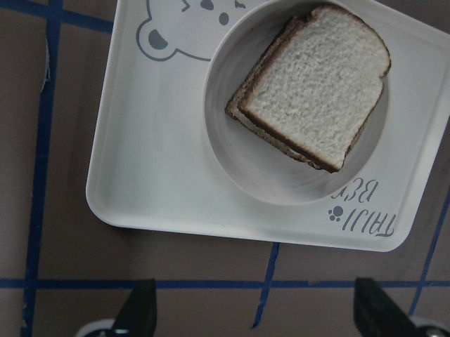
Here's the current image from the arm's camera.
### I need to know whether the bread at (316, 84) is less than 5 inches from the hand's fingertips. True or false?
False.

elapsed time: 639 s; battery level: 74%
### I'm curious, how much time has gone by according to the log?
639 seconds

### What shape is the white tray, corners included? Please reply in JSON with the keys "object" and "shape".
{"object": "white tray", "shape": "rectangle with rounded corners"}

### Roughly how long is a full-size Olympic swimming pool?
An Olympic swimming pool is 50 metres long.

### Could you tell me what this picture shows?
It shows sliced bread in a round white bowl on a white tray with a cartoon animal drawing, set on a brownish surface with dark blue lines.

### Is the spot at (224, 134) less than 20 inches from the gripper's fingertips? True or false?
True.

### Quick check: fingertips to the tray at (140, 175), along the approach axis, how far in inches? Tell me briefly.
5.9 inches in the pointing direction.

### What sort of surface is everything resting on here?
A brownish surface with dark blue lines

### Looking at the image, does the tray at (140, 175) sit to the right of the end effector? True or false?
False.

